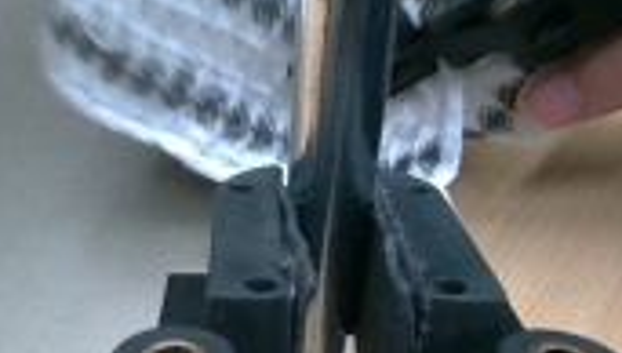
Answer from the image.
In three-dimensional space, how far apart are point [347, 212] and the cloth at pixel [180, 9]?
Approximately 15.4cm.
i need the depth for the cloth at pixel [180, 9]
Approximately 23.2cm.
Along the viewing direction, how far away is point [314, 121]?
9.0cm or so.
